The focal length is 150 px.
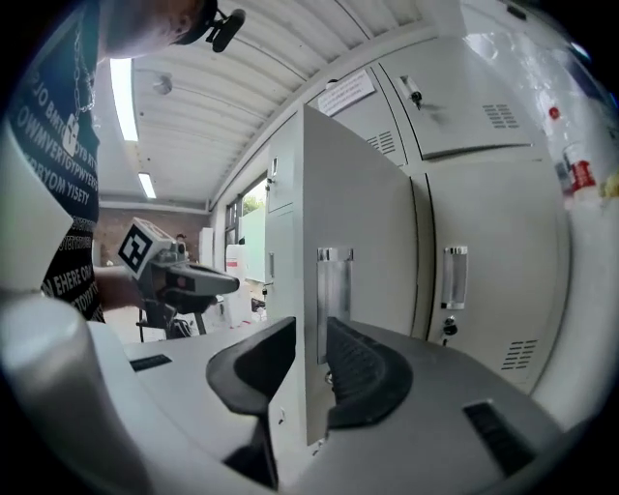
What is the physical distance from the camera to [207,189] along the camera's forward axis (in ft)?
11.265

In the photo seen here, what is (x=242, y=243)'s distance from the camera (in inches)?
115.46

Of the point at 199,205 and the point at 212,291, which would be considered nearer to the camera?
the point at 212,291

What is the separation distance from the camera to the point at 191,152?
6.015 ft

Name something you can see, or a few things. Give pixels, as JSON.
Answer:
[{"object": "door", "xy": [358, 212]}]

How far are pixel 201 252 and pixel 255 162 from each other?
289.0 centimetres

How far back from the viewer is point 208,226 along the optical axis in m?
4.331

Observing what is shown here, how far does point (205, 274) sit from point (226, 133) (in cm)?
250.0

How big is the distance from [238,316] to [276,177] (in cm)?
173.9

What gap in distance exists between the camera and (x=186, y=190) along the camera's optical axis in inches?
126.60

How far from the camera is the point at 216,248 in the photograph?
11.964 ft

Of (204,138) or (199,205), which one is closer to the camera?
(204,138)

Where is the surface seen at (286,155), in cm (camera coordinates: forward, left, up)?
(56.9, 10.3, 39.6)

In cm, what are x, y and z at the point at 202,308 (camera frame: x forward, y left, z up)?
(19.0, 17.1, -9.9)

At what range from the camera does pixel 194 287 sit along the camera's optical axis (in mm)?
172

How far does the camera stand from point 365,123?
1.037ft

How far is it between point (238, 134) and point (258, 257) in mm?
2007

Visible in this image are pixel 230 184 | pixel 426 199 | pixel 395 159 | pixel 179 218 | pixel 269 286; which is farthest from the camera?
pixel 179 218
